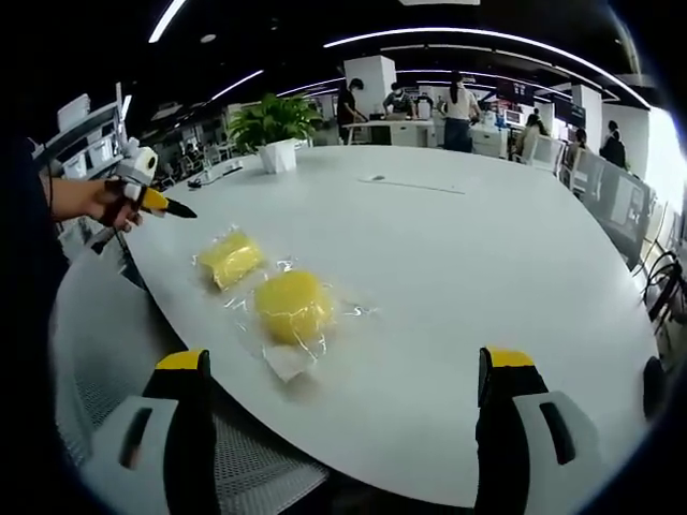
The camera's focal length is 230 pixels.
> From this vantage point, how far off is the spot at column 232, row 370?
That's 7.3 inches.
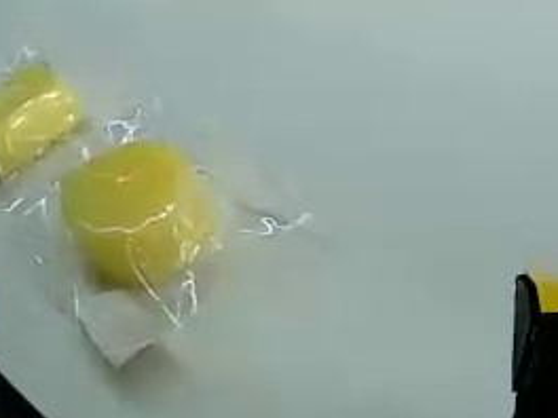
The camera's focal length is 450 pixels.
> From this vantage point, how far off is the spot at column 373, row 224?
That's 9.3 inches.
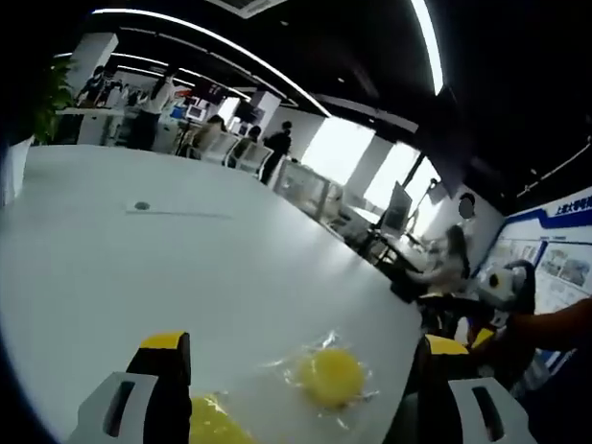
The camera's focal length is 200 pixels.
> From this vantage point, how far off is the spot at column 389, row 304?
That's 20.1 inches.
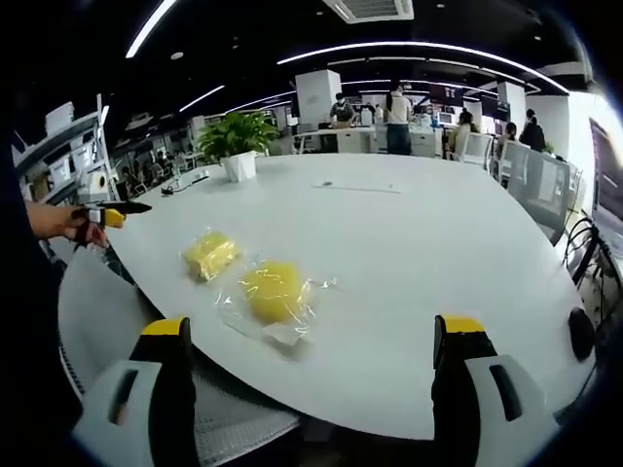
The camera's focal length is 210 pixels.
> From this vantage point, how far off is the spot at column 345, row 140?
That's 121.5 inches.
